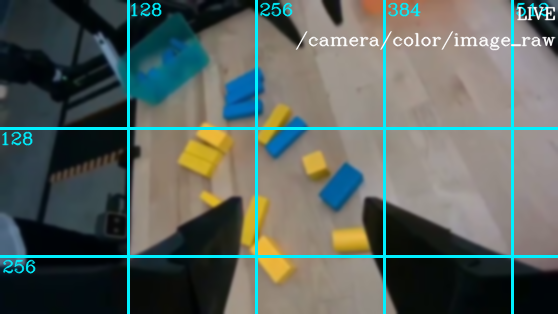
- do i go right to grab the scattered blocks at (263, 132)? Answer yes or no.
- no
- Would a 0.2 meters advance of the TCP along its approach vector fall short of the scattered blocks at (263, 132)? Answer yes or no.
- yes
